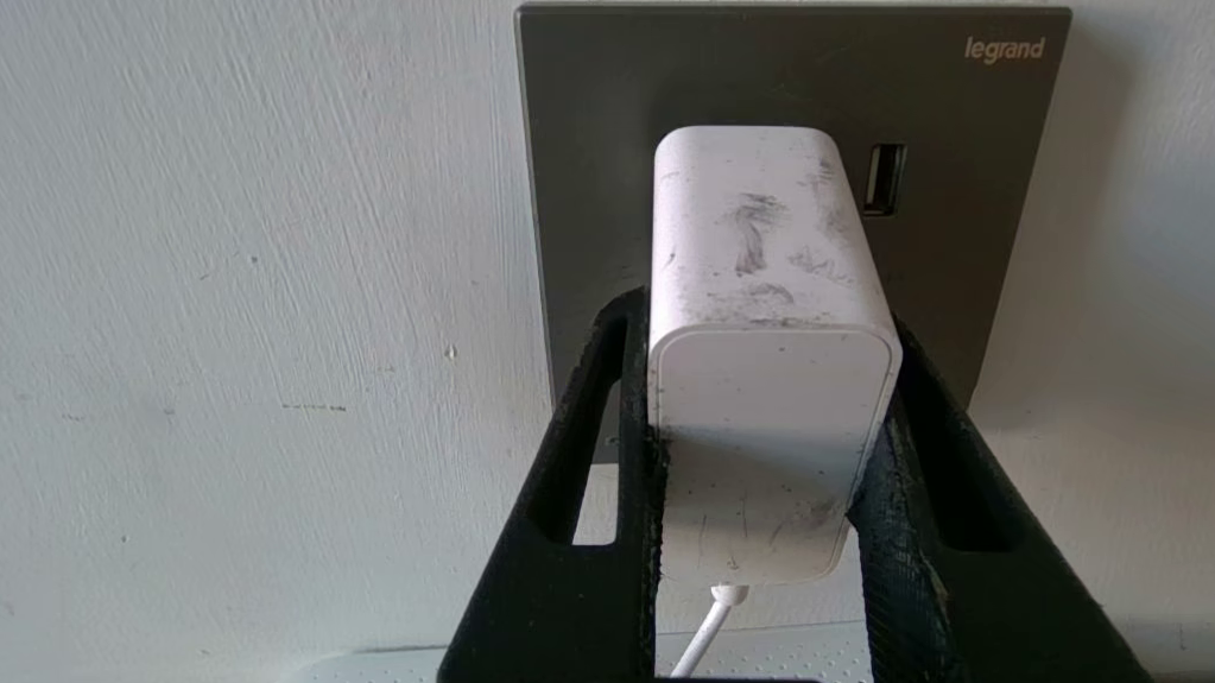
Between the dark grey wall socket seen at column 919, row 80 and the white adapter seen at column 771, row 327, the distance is 2.5 inches.
